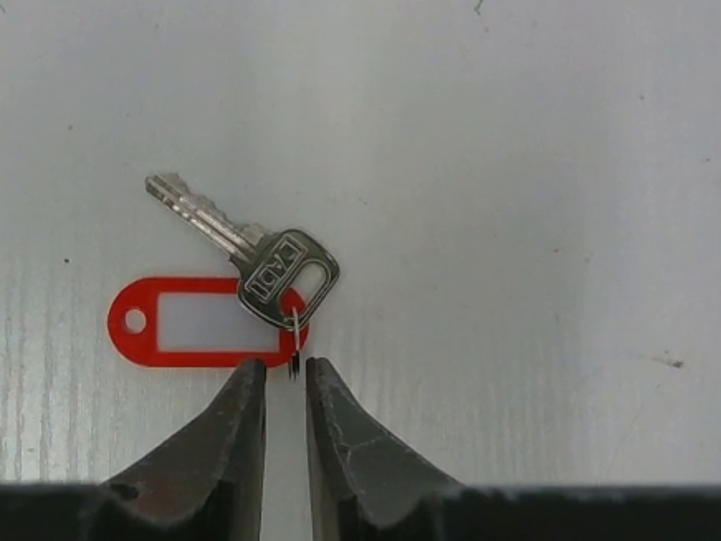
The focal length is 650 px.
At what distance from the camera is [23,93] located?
0.15 m

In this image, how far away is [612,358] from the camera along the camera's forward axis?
175 millimetres

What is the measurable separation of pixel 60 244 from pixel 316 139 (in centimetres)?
6.9

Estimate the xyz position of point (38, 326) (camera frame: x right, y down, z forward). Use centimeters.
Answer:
(-7.8, 1.4, 14.9)

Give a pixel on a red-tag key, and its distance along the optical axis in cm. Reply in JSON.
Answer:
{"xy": [281, 277], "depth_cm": 15.8}

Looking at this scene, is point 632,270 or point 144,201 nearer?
point 144,201

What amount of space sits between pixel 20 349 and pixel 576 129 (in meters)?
0.15

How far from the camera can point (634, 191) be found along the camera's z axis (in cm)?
18.0

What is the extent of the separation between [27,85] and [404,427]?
126mm

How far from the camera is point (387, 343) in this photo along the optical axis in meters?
0.16

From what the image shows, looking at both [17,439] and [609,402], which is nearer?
[17,439]

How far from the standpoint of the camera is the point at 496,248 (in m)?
0.17

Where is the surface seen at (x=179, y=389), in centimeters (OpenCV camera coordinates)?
(-4.4, 2.9, 15.4)

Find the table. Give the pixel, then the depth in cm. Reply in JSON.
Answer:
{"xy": [592, 96], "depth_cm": 17.9}

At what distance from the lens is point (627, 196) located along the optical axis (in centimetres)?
17.9

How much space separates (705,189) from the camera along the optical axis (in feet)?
0.60

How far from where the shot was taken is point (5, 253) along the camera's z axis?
5.84 inches

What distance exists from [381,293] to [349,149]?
3.7 cm
